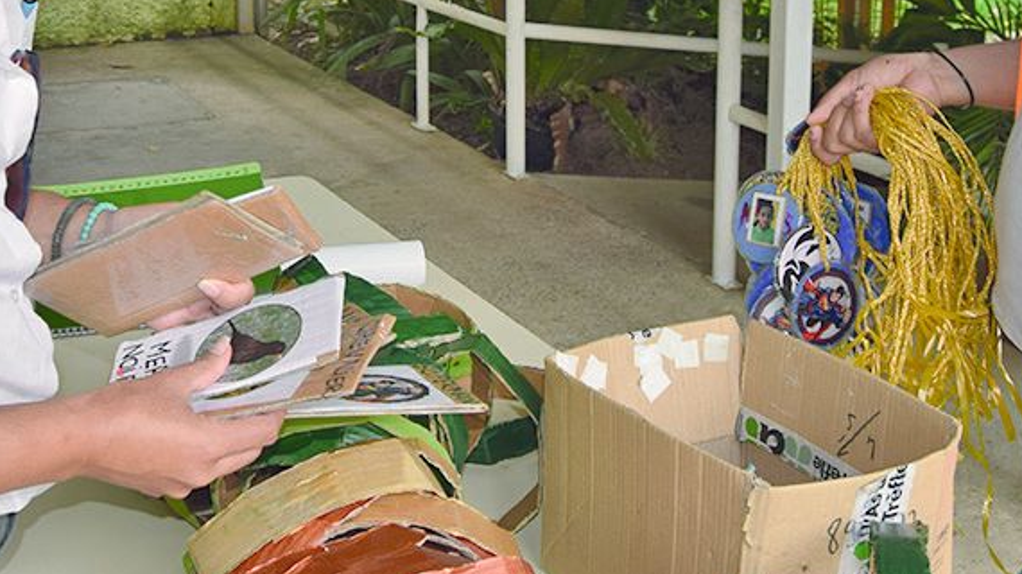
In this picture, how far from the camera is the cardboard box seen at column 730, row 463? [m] roughly 1.36m
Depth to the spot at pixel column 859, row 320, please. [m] roughly 1.59m
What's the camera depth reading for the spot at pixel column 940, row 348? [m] roughly 1.58m
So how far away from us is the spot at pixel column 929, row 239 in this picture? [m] roughly 1.59m
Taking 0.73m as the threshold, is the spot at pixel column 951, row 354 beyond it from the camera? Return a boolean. true
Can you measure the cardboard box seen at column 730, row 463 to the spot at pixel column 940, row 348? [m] roughly 0.29m
